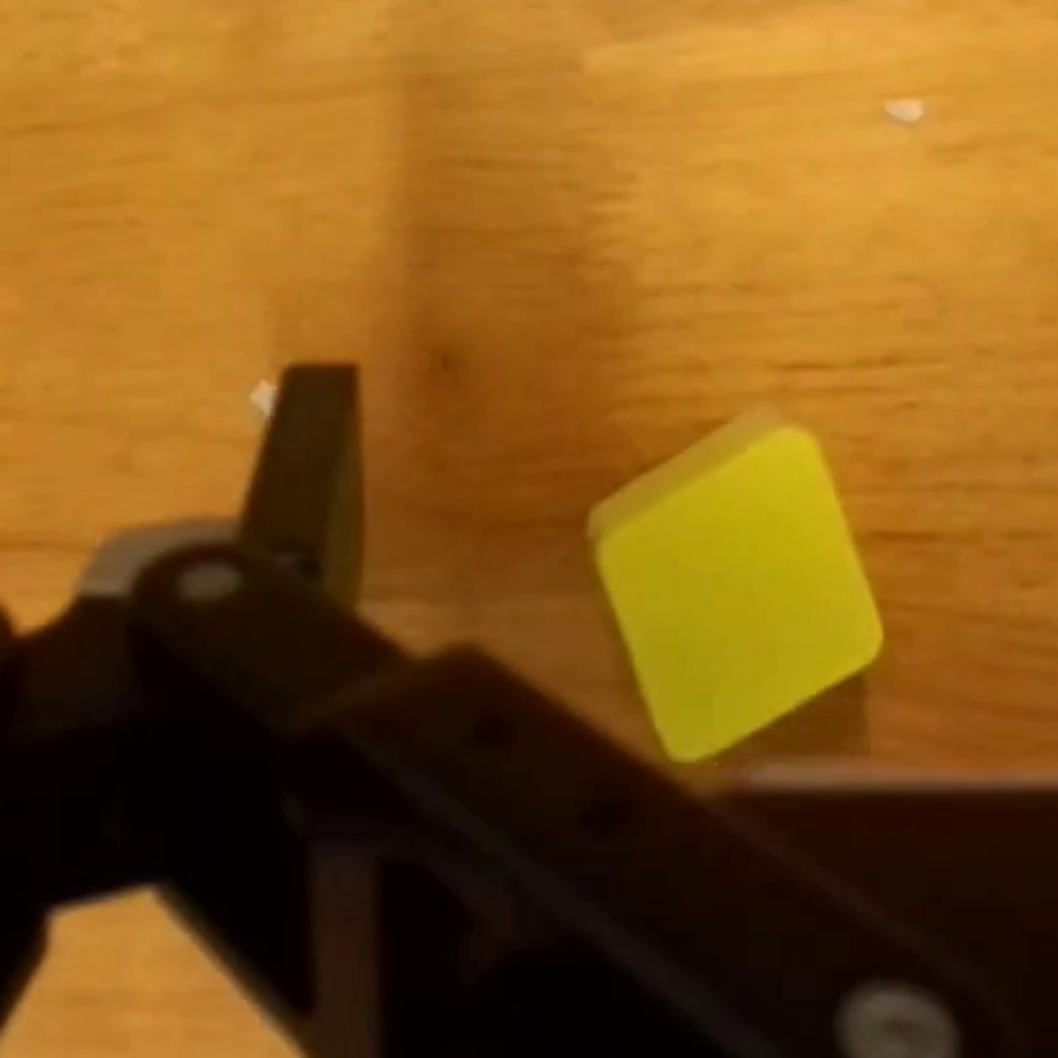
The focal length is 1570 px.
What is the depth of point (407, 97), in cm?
22.2
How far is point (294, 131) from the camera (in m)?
0.22
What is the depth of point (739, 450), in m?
0.19
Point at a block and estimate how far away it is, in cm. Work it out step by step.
Position in the image: (742, 594)
Opposite edges: (619, 627), (851, 539)
Span in pixels = √((851 - 619)² + (627 - 539)²) = 248 px
Actual span ≈ 3.0 cm
Depth = focal length × actual span / span in pixels = 1570 × 3.0 / 248 = 19.0 cm
